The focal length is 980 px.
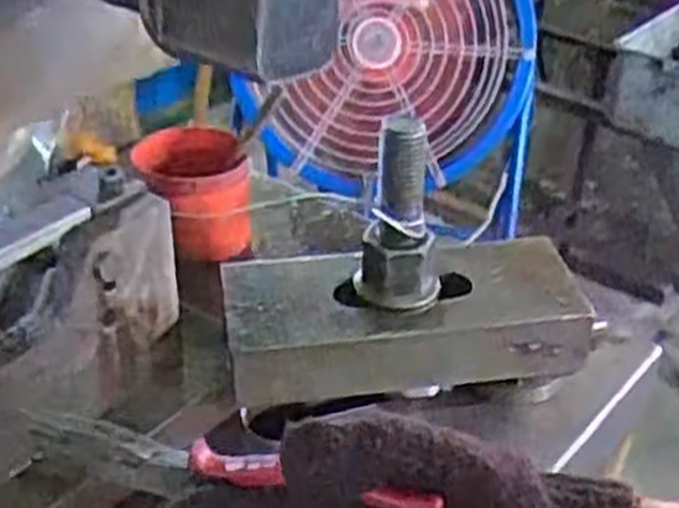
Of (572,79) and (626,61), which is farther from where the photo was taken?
(572,79)

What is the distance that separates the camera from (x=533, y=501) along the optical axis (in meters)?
0.36

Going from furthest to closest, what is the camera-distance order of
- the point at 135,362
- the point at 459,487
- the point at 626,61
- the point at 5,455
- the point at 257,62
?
the point at 626,61 → the point at 135,362 → the point at 5,455 → the point at 459,487 → the point at 257,62

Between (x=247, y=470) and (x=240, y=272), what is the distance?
19.2 cm

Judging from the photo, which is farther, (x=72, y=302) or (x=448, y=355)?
(x=448, y=355)

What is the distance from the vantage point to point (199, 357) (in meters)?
0.55

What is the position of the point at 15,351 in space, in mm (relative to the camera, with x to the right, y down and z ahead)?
(-155, 47, 471)

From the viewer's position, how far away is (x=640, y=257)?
7.701 feet

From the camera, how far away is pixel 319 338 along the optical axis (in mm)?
516

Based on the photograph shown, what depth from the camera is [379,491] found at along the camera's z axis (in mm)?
348

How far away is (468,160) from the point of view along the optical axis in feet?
5.04

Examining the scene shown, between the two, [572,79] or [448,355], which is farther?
[572,79]

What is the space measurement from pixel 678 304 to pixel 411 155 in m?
1.96

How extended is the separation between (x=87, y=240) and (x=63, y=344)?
0.05m

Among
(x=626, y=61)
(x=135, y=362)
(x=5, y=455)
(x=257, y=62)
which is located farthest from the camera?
(x=626, y=61)

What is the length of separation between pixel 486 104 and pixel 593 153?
2.745 feet

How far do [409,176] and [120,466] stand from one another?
0.21 m

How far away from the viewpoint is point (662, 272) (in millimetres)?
2328

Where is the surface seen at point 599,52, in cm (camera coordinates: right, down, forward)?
(62.1, -48.0, 236.1)

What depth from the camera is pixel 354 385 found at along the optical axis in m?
0.53

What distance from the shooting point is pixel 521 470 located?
36.1cm

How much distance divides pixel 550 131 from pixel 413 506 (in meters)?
2.09

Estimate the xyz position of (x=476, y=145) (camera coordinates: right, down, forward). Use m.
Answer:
(0.217, -0.171, 1.554)
